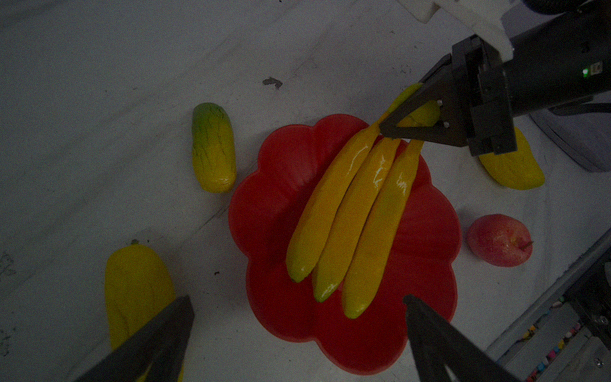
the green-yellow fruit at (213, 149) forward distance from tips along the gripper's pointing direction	170 mm
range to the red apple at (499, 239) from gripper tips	284 mm
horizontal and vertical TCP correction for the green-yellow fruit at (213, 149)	Left by 93 mm, up by 17 mm
